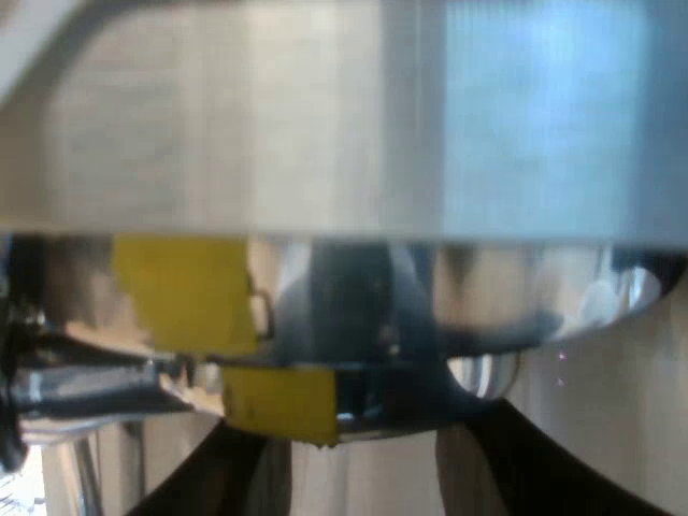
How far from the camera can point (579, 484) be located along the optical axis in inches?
2.84

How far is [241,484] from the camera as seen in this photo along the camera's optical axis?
0.08m

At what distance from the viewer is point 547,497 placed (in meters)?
0.07

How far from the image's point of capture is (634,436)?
0.17m

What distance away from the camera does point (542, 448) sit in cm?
8.0

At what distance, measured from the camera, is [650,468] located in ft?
0.56

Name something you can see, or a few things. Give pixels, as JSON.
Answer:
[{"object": "brushed steel panel", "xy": [323, 118]}]

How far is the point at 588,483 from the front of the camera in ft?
0.24

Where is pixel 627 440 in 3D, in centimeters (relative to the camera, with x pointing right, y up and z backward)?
(7.1, -4.4, -17.2)

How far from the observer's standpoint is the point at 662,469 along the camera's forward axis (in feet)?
0.56

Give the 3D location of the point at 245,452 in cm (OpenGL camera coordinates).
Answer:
(-1.4, -2.3, -8.5)
